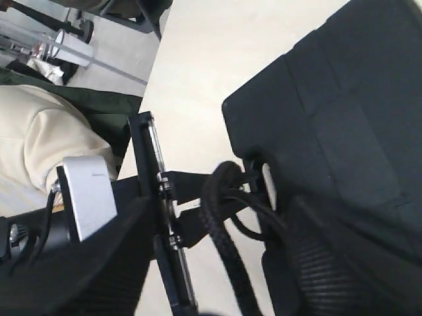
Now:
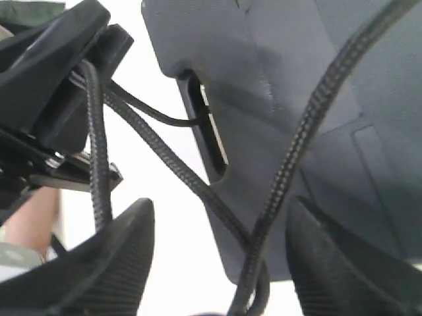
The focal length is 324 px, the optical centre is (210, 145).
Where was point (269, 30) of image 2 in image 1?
[328, 130]
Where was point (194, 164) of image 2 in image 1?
hidden
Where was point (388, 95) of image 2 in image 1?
[421, 181]
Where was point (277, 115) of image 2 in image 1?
[334, 191]
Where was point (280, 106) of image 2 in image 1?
[336, 185]
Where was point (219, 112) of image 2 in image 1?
[283, 186]
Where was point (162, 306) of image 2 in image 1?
out of view
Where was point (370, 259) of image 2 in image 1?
on the gripper
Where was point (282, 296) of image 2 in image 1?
out of view
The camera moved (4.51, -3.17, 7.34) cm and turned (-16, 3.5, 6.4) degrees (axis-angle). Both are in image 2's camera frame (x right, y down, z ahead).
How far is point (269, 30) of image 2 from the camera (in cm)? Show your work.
In image 1: (328, 130)
Lens distortion: small
Corrected for the turn = (328, 130) rotated by (16, -3.5, -6.4) degrees = (305, 24)
Parallax in x = 305 − 269 = 36 px
Pixels from centre = 305 − 210 = 95 px
Depth = (focal length × move right − pixels from centre × move ahead) / parallax = (324 × 4.51 − 95 × 7.34) / 36 = (1461.24 − 697.3) / 36 = 763.94 / 36 = 21.2 cm
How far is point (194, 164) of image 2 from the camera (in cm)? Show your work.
In image 1: hidden, so can't triangulate
Estimated depth ≈ 35.6 cm
